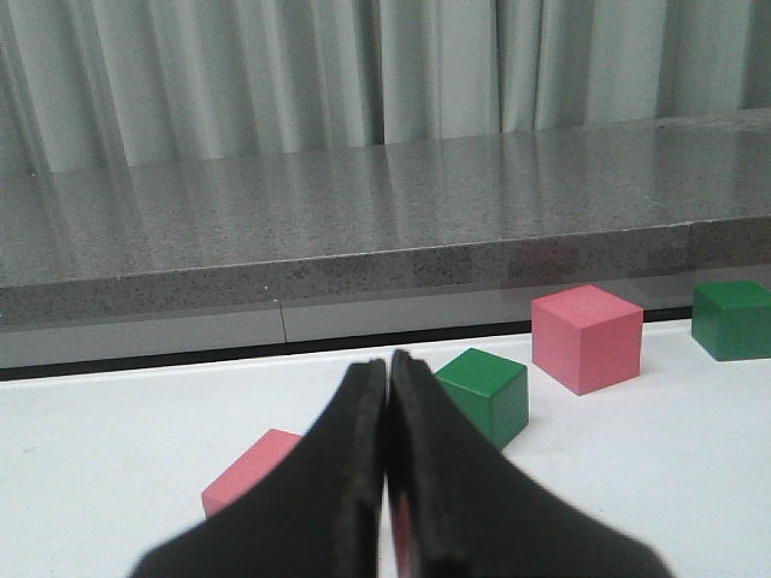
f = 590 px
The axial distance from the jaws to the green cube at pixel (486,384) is 0.245 m.
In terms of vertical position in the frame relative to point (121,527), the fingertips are further up.
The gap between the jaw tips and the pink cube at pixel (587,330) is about 0.359 m.
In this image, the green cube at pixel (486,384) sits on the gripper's right.
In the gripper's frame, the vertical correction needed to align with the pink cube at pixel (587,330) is 0.129 m down.
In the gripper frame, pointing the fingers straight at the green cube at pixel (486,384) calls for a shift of 0.070 m to the right and 0.142 m down.
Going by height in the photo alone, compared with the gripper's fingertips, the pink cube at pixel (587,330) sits higher.
